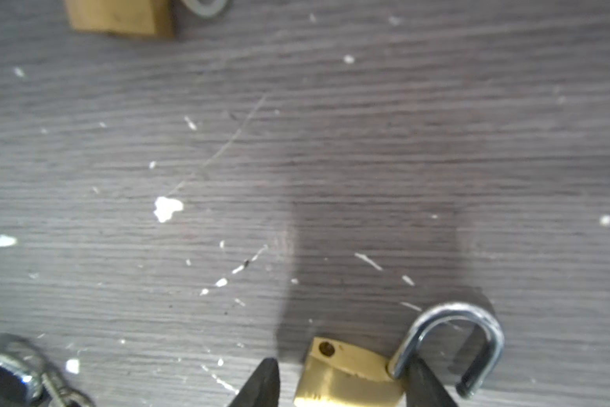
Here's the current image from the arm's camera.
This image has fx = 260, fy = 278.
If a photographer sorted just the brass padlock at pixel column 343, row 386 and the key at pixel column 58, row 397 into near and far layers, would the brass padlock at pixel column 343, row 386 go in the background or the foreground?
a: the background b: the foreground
b
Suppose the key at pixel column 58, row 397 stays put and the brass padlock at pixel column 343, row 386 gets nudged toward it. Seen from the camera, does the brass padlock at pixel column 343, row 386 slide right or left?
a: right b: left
b
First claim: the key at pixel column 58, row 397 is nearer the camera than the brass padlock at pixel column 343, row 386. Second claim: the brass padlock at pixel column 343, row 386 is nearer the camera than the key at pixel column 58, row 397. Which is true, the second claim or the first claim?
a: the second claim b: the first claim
a
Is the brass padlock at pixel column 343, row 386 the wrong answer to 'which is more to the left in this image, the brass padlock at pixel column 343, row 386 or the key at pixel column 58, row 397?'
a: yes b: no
a
